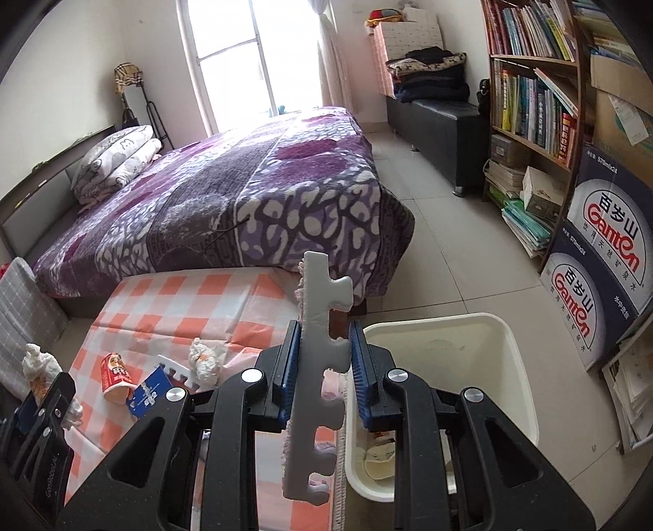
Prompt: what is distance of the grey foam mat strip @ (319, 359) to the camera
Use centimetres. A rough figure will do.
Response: It's 11 cm away.

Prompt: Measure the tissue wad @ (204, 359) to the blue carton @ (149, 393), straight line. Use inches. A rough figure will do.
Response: Close to 5 in.

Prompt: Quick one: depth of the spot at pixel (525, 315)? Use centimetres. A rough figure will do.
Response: Approximately 54 cm.

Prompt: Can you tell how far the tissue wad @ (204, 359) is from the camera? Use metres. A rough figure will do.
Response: The tissue wad @ (204, 359) sits about 0.28 m away.

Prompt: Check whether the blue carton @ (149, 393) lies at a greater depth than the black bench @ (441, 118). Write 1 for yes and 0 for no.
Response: 0

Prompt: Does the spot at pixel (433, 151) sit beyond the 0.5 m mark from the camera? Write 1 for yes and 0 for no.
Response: 1

